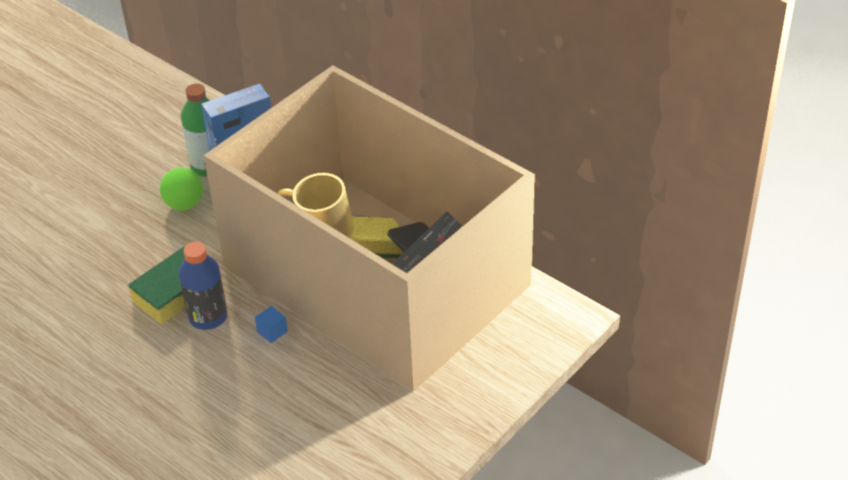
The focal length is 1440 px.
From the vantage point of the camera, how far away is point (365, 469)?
1888mm

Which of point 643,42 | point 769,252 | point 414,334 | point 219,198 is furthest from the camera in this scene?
point 769,252

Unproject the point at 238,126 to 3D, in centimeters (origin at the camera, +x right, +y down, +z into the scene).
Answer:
(-28.3, -17.3, 219.5)

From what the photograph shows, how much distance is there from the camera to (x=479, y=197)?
2.059 m

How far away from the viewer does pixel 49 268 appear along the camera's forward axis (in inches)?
85.36

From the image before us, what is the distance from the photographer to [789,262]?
313.7cm

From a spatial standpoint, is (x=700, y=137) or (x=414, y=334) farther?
(x=700, y=137)

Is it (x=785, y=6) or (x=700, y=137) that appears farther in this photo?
(x=700, y=137)

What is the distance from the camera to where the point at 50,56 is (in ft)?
8.334

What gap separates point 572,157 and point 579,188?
0.065m

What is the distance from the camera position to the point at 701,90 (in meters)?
2.208

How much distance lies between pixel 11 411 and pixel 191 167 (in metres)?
0.521

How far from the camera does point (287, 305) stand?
82.38 inches

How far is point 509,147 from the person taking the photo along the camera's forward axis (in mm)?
2603

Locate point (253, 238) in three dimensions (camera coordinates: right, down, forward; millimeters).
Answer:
(-242, -2, 2046)

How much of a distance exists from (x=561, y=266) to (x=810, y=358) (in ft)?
2.014

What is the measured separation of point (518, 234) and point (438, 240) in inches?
4.53
